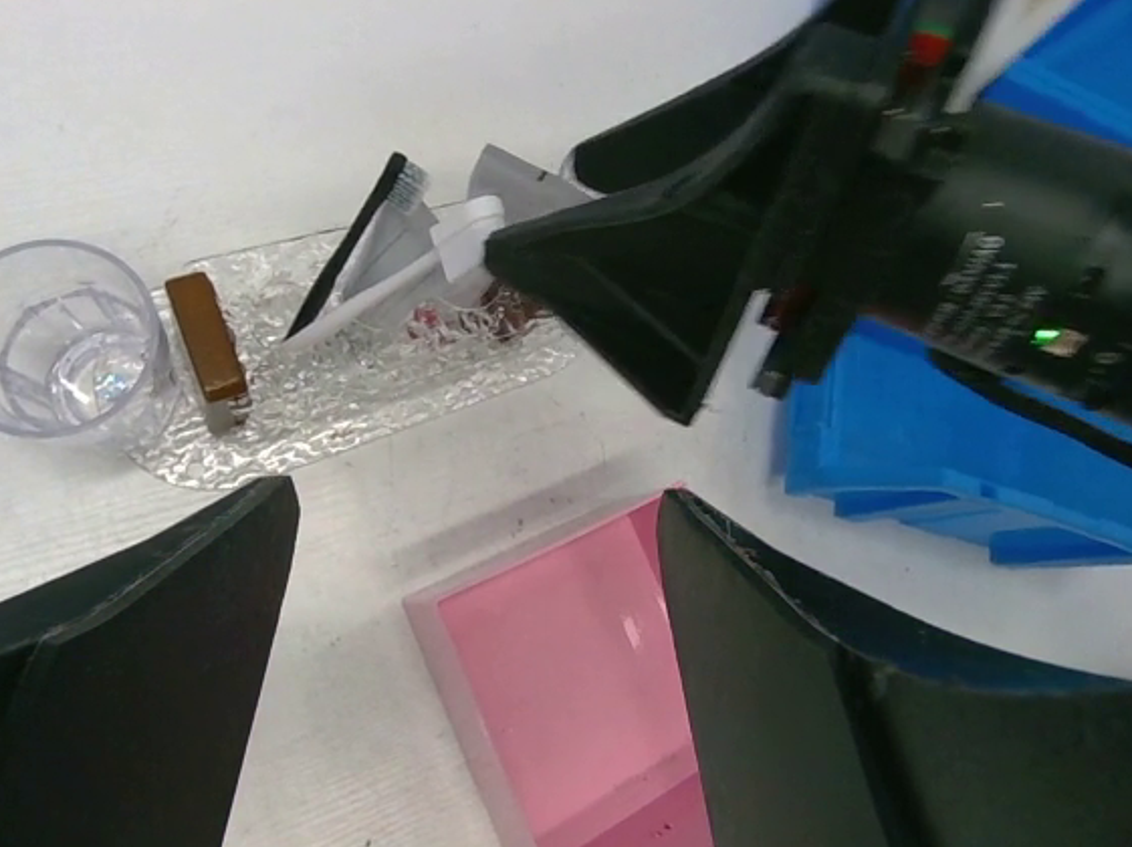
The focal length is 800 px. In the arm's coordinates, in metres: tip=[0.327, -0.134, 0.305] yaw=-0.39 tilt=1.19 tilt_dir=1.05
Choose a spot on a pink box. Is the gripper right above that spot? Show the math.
Pink box: at (586, 706)
Where the gripper would land: (315, 588)
Gap right in the picture ≈ 0.152 m
Gap up in the picture ≈ -0.060 m
Picture right, in the arm's axes = (cos(yaw), sin(yaw)) = (cos(-0.39), sin(-0.39)) = (0.925, -0.380)
Picture up, in the arm's axes = (-sin(yaw), cos(yaw)) = (0.380, 0.925)
Move = gap right × picture right + gap up × picture up = 0.152 × (0.925, -0.380) + (-0.060) × (0.380, 0.925) = (0.118, -0.113) m
Goal = tip + move = (0.327, -0.134) + (0.118, -0.113) = (0.445, -0.247) m
Length of the move = √(0.118² + (-0.113)²) = 0.163 m
Lined up (within 0.02 m)? 0.163 ≥ 0.02, so no
